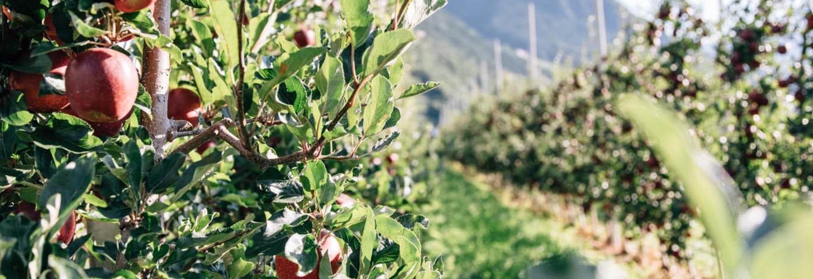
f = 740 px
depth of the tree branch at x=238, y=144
Roughly 79.5 cm.
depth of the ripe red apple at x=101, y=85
Roughly 70.5 cm.
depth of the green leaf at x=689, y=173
Roughly 34.1 cm.
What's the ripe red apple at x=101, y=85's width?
Roughly 7.4 cm.
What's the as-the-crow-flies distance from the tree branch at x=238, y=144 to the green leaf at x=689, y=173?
Roughly 55.2 cm.
